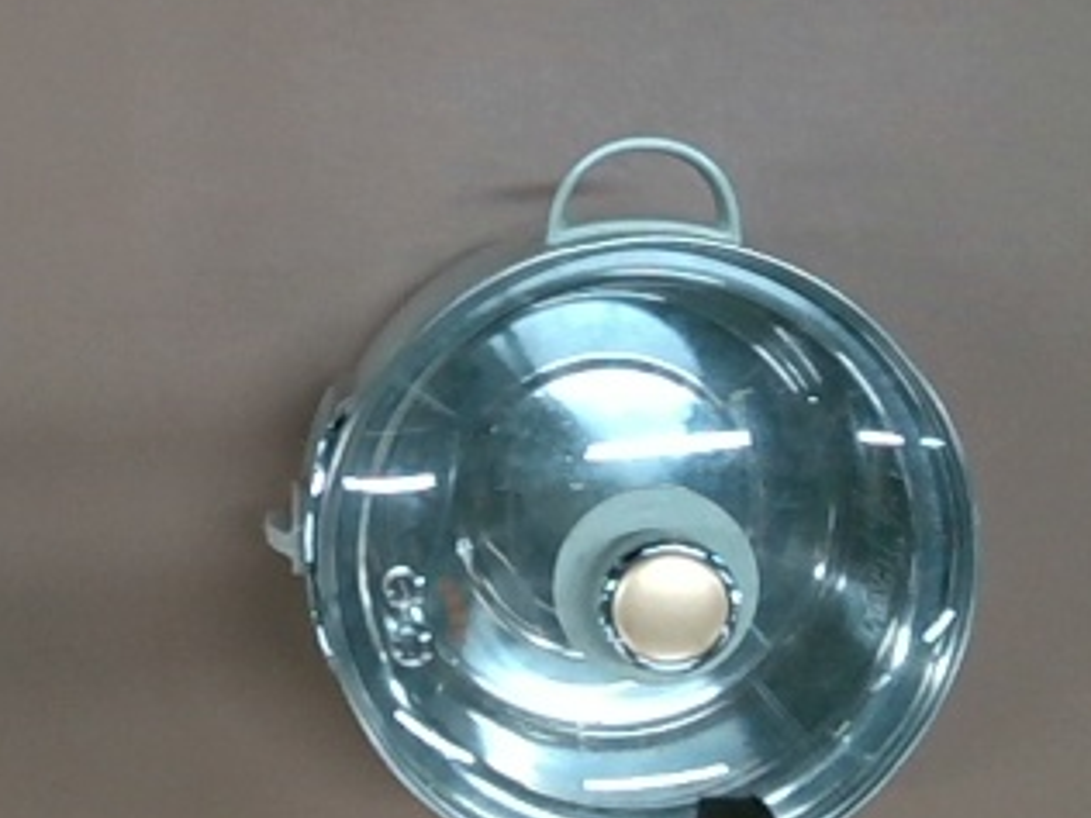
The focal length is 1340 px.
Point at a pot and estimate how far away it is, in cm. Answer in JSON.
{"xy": [640, 578], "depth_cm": 44.7}
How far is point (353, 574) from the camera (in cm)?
51.3
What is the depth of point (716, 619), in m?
0.444
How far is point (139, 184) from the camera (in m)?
0.617
